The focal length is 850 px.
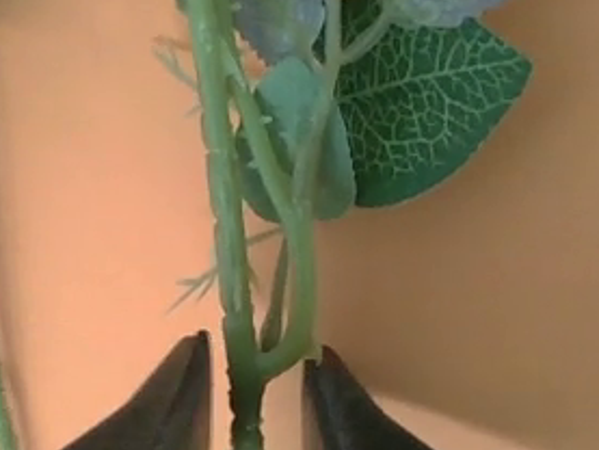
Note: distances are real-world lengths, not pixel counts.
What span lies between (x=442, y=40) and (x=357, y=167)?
0.071 ft

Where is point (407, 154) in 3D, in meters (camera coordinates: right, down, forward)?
(0.015, -0.010, 0.121)

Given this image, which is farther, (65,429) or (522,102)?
(65,429)

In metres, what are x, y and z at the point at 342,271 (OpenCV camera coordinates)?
(0.007, 0.008, 0.143)

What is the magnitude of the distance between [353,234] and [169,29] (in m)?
0.049

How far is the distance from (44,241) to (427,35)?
0.101 metres

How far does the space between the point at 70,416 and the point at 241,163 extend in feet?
0.313

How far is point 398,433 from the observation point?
0.099 metres

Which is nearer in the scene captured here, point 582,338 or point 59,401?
point 582,338

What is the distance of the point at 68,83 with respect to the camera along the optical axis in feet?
0.542

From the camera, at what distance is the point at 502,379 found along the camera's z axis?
13.3 centimetres

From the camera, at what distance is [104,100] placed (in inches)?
6.37

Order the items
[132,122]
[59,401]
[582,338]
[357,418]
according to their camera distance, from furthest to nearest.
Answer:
[59,401], [132,122], [582,338], [357,418]

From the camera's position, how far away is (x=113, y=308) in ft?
0.570

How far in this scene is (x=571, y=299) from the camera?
12.5cm

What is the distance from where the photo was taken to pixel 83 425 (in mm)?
187

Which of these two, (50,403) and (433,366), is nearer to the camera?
(433,366)

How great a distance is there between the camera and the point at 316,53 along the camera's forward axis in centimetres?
11.8

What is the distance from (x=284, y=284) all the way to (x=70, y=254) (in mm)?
62

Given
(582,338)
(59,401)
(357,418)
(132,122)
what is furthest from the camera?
(59,401)

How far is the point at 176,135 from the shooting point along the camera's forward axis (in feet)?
0.507

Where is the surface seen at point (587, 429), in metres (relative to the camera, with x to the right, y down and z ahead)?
(0.043, 0.031, 0.128)

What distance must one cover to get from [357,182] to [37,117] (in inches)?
3.11
